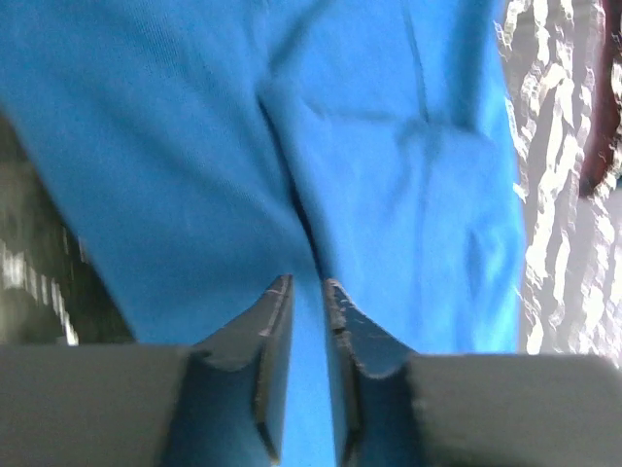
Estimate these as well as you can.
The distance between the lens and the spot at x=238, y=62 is 13.8 centimeters.
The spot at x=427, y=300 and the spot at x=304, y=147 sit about 11.3 centimeters from each other.
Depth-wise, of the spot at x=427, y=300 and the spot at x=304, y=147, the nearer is the spot at x=304, y=147.
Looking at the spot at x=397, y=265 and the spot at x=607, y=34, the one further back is the spot at x=607, y=34.
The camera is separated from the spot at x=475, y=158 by 21.5 centimeters.
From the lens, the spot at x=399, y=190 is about 19.0 centimeters away.
